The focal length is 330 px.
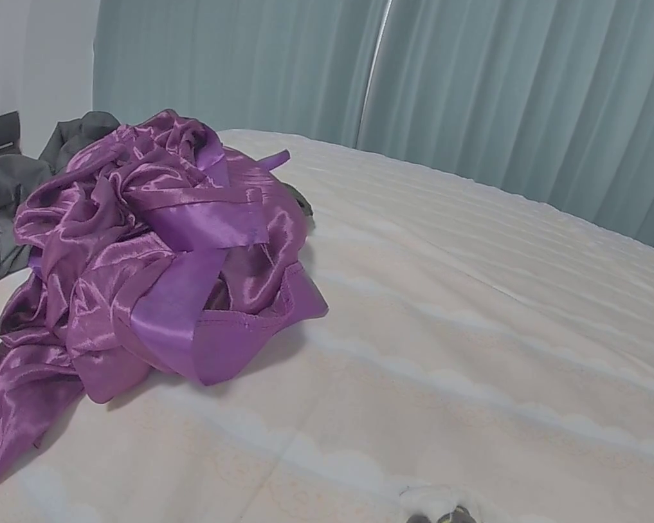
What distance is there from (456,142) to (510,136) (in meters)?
0.195

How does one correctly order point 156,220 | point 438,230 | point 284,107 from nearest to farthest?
1. point 156,220
2. point 438,230
3. point 284,107

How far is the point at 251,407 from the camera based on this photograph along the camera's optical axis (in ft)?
0.505

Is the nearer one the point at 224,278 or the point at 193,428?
the point at 193,428

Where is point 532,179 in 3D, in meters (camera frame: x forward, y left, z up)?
(1.081, -0.720, 0.337)

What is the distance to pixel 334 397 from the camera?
0.160 meters

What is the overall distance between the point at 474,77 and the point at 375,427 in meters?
1.256

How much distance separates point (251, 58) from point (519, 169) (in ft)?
3.700

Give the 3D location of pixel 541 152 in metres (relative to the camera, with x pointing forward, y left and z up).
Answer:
(1.036, -0.726, 0.435)

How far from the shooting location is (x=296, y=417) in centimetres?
14.8

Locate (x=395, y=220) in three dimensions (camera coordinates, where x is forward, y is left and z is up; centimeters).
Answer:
(42.9, -8.5, 5.4)

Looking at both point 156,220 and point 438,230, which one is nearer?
point 156,220

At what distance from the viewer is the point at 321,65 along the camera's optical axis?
124.0cm

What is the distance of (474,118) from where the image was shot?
3.599ft

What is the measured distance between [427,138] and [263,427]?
1235 millimetres

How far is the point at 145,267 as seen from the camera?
176 mm

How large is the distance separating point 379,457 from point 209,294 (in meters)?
0.112

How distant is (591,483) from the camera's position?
0.332 feet

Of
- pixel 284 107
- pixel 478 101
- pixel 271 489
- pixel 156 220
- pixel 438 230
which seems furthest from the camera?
pixel 284 107

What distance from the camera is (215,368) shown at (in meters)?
0.156

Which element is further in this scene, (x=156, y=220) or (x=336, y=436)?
(x=156, y=220)

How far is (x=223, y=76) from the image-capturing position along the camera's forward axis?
1.395 metres

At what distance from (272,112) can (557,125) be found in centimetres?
107.1
